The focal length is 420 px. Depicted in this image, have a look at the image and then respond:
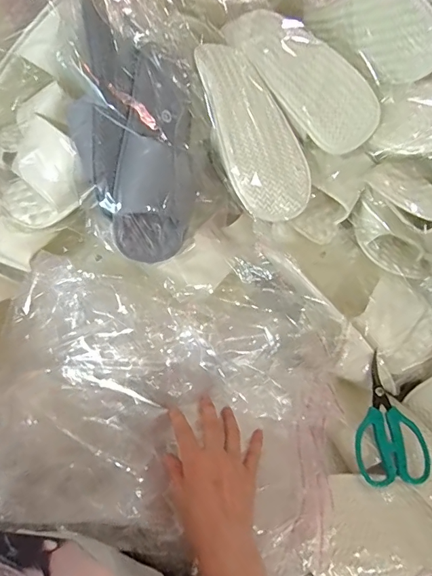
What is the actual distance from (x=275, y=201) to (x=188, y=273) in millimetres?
131

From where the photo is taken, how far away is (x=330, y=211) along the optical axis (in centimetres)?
55.5

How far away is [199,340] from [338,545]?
265 mm

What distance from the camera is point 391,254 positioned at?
1.812ft

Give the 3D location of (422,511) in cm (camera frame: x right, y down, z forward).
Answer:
(23.3, 25.3, 47.3)

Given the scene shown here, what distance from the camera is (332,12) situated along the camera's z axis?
565 millimetres

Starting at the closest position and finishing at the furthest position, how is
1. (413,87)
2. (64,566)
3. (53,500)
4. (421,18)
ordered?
(64,566)
(53,500)
(421,18)
(413,87)

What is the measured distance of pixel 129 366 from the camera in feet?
1.530

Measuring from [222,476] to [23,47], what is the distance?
54.0cm

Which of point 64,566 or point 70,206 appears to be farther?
point 70,206

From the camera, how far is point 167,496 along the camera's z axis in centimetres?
43.4

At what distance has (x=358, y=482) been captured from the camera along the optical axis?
0.471 m

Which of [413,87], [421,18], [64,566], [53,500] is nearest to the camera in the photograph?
[64,566]

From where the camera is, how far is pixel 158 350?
1.557 feet

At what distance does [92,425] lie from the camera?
45.3 cm

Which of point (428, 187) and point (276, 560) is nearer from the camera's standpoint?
point (276, 560)

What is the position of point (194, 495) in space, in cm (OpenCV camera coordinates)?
(-2.1, 19.7, 38.7)

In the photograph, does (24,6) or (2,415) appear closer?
(2,415)

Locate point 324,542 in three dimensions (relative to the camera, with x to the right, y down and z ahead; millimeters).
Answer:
(114, 267, 433)

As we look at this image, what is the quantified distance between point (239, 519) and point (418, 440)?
24.9 cm

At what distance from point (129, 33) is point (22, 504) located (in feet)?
1.614

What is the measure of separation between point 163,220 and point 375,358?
30.5 cm

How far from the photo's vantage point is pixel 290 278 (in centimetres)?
47.1
